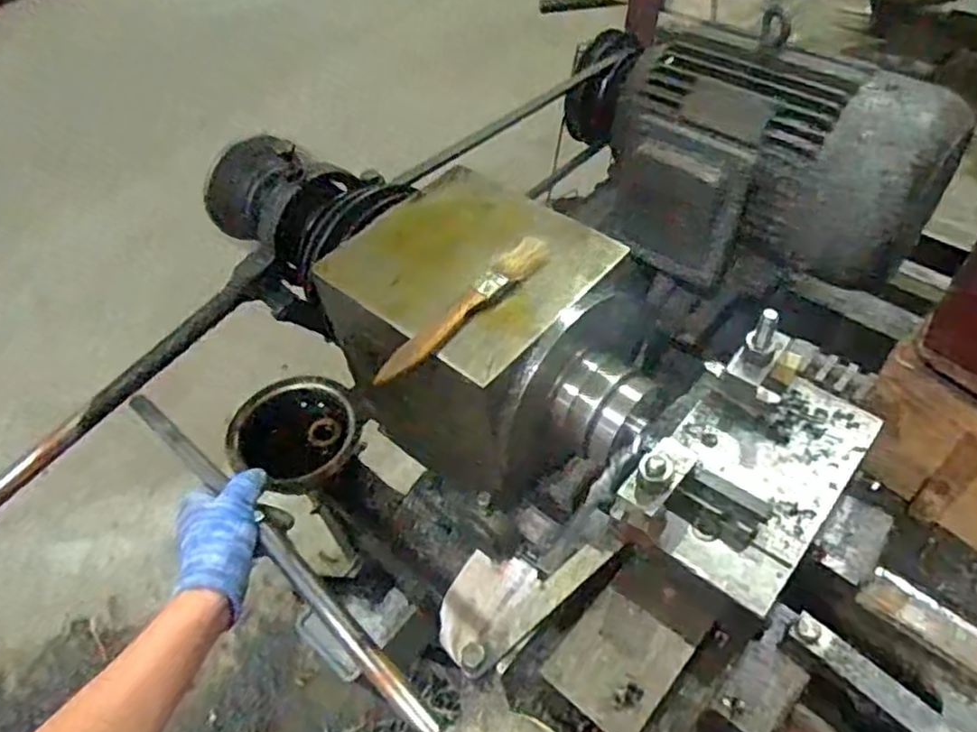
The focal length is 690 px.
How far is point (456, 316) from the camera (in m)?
0.445
